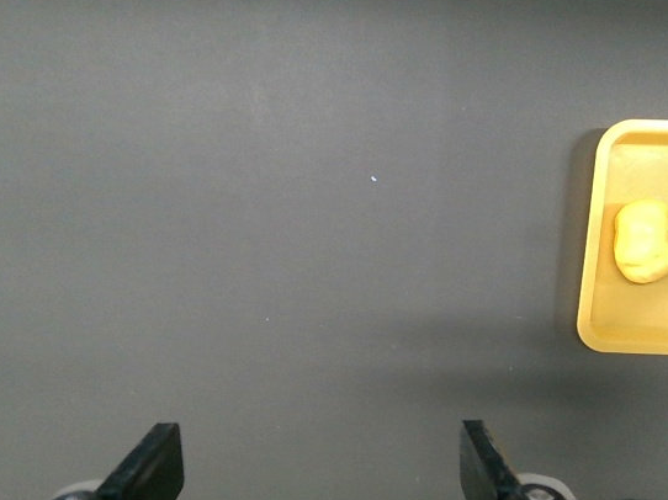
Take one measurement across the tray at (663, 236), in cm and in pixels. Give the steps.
Actual size ≈ 26.3 cm
Opposite edges: (660, 353), (666, 121)
Size in the image = sqrt((666 - 660)^2 + (353 - 121)^2) = 232 px
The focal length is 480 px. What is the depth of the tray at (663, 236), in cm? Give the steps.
Distance = focal length * actual size / size in the image = 480 * 26.3 / 232 = 54.4 cm
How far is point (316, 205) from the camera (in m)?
0.569
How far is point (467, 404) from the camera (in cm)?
60.7
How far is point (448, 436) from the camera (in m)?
0.615
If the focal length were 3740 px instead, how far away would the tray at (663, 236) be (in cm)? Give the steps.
Distance = focal length * actual size / size in the image = 3740 * 26.3 / 232 = 424.0 cm
